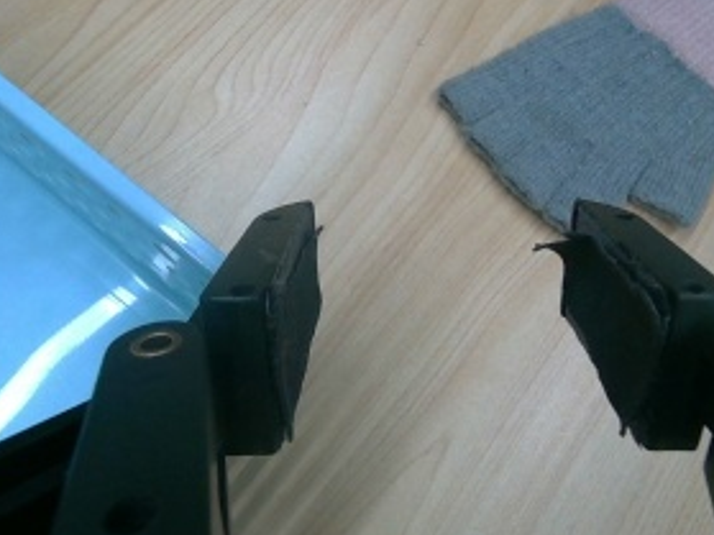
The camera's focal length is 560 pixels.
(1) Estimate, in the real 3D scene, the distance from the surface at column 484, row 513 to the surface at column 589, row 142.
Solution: Somewhere around 15.5 cm.
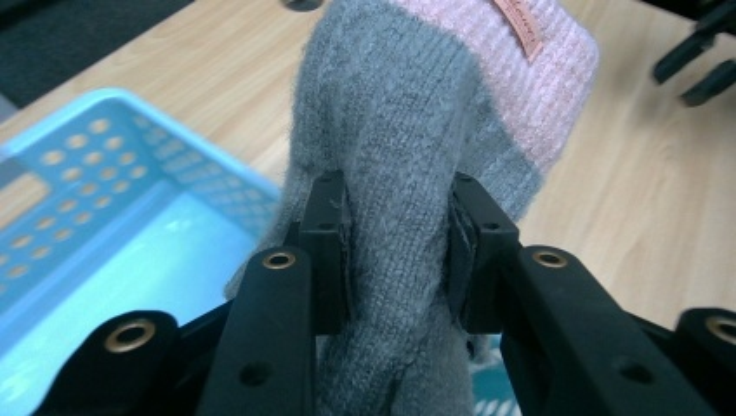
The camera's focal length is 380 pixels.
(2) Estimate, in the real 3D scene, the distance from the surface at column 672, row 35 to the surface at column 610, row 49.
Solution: Somewhere around 9.3 cm.
